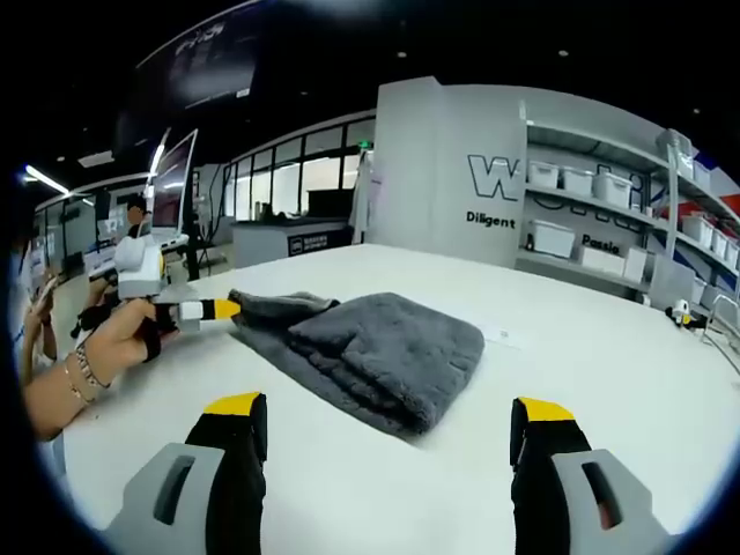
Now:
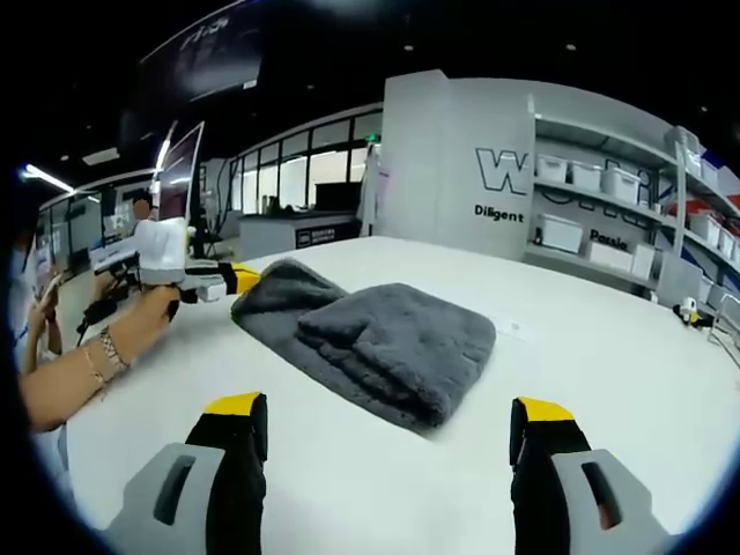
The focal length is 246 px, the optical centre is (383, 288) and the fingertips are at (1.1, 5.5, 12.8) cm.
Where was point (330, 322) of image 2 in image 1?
[321, 331]
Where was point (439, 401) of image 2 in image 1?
[424, 410]
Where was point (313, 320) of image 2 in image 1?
[304, 330]
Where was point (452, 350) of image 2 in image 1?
[439, 359]
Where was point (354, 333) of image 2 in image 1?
[342, 343]
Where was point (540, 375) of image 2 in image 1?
[529, 381]
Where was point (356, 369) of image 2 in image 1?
[345, 378]
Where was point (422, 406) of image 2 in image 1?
[408, 414]
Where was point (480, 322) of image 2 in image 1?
[468, 330]
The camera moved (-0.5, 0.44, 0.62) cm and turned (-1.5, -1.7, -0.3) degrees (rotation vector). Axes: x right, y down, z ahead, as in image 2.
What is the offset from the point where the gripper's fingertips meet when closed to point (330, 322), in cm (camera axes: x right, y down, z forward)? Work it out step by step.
Same point in image 1: (321, 331)
Lens distortion: small
Corrected for the turn = (321, 331) rotated by (1.5, 1.7, 0.3) degrees = (329, 324)
Shift in y = 324 - 322 = 2 px, too small to triangulate
Estimated depth ≈ 25.7 cm
Right of the camera ≈ -5.7 cm
Down from the camera ≈ 3.7 cm
From the fingertips = (right, down, depth) - fingertips = (-5.7, 3.7, 25.7) - (1.1, 5.5, 12.8) = (-6.8, -1.8, 12.9) cm
Would the fingertips close on that exact spot? no
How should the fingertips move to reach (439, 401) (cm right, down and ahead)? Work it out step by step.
Same point in image 1: (424, 410)
Lens distortion: small
Corrected for the turn = (424, 410) rotated by (1.5, 1.7, 0.3) degrees = (430, 403)
Shift in x = 430 - 439 = -9 px, too small to triangulate
Estimated depth ≈ 17.1 cm
Right of the camera ≈ 4.3 cm
Down from the camera ≈ 8.7 cm
From the fingertips = (right, down, depth) - fingertips = (4.3, 8.7, 17.1) - (1.1, 5.5, 12.8) = (3.2, 3.2, 4.3) cm
Would the fingertips close on that exact spot? no
